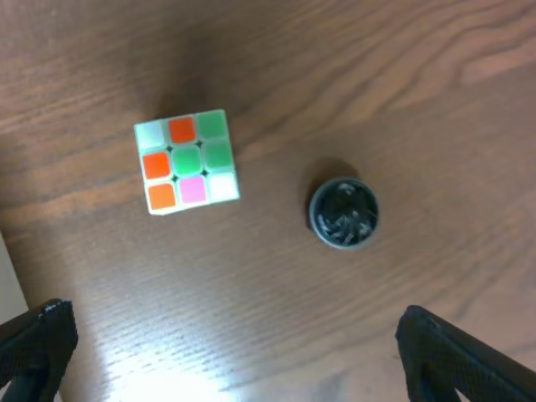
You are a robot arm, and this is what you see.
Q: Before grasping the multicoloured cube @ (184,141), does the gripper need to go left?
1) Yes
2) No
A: 1
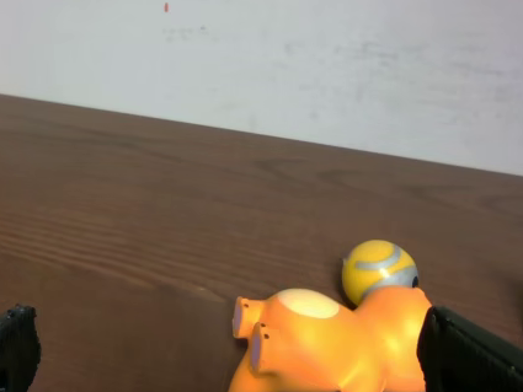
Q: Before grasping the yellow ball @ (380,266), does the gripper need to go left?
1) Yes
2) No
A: 2
